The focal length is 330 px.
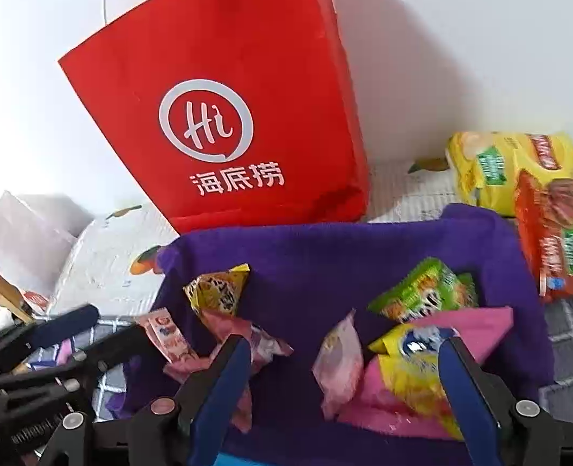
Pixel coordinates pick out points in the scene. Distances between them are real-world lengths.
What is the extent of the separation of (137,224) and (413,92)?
0.425 m

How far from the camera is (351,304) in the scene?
27.7cm

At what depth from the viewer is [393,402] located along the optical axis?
186 mm

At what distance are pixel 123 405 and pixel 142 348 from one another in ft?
0.375

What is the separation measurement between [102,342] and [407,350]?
0.582 feet

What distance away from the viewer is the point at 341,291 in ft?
0.945

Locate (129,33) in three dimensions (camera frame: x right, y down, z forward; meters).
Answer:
(-0.126, -0.151, 0.198)

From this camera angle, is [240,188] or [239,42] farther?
[240,188]

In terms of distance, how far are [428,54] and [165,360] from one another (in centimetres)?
41.1

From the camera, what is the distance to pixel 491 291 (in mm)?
220

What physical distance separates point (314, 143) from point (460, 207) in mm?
143

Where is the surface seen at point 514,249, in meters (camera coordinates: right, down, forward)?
(0.180, 0.011, 0.218)

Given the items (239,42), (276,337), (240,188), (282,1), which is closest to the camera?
(282,1)

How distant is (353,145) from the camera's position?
0.272m

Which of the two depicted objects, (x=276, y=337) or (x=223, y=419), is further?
(x=276, y=337)

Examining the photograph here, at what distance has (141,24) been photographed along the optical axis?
0.634 feet

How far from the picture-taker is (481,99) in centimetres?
31.6

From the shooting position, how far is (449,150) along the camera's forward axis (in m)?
0.335

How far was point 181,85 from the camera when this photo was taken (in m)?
0.231

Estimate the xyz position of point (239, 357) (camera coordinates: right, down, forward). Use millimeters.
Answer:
(-16, 39, 101)

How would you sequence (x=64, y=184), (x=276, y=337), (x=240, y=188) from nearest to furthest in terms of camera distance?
(x=276, y=337) → (x=240, y=188) → (x=64, y=184)

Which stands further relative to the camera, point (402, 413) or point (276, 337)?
point (276, 337)

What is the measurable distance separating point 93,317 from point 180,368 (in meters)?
0.077
